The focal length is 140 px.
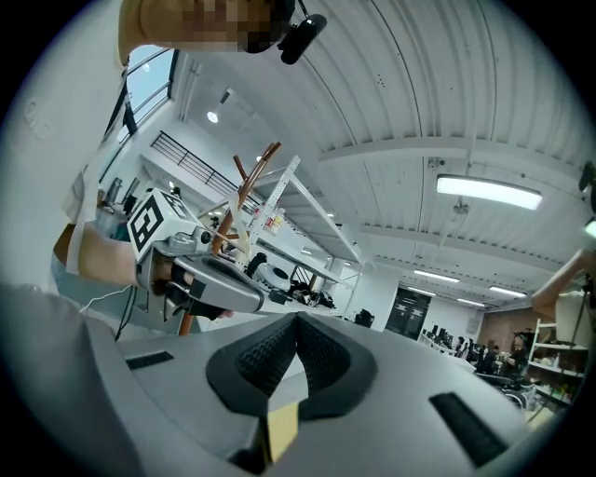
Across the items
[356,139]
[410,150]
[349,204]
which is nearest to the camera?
[410,150]

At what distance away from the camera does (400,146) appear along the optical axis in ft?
3.478

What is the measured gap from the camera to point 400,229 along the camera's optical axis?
2.619 m

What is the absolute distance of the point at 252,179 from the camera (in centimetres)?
46.4

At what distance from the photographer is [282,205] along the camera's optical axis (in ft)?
4.633

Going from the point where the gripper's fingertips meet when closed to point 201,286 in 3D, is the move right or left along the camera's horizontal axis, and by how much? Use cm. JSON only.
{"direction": "left", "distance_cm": 8.6}

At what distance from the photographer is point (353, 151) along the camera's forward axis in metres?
1.430

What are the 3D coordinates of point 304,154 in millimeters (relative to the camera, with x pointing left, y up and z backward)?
(-96, 1169, -1714)

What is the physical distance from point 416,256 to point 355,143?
12.016 ft

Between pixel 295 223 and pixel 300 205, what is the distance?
52.2 cm

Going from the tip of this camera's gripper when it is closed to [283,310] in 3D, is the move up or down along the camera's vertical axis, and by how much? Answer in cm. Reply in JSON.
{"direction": "down", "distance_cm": 52.0}

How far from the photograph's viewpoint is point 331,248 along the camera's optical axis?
213.6 centimetres

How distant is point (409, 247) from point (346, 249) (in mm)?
2534

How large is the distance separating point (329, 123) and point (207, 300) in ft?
6.207

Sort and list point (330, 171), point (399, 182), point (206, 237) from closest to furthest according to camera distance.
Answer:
point (206, 237) < point (399, 182) < point (330, 171)

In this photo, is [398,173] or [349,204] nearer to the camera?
[398,173]

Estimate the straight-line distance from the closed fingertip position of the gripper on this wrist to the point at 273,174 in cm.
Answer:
109.2

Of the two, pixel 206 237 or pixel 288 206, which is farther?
pixel 288 206

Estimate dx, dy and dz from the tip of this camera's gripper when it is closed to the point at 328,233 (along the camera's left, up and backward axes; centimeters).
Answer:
(-35.7, 14.0, -148.4)

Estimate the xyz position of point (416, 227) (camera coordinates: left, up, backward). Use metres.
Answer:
(-2.351, 0.262, -2.289)

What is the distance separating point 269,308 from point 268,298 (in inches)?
5.88

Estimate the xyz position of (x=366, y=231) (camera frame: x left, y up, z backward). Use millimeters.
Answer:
(-1626, 225, -3131)

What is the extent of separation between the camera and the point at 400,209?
209.1 cm

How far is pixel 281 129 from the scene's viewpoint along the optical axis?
1.419 metres

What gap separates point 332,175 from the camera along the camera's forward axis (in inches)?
84.04

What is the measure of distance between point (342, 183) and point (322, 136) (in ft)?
2.983

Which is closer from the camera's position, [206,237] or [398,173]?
[206,237]
